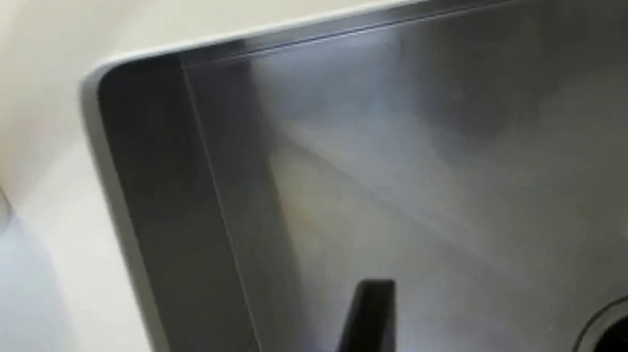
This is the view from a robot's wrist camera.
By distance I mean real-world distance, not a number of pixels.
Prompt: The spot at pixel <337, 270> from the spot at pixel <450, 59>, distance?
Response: About 168 mm

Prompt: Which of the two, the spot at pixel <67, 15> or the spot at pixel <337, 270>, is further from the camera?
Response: The spot at pixel <337, 270>

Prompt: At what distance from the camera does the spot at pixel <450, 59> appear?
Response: About 526 mm

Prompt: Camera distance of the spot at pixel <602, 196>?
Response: About 523 mm

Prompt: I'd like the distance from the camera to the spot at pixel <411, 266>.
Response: About 550 mm

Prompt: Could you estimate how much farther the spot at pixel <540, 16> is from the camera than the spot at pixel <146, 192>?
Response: About 71 mm

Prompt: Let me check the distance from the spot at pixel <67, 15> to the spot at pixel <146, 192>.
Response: About 99 mm

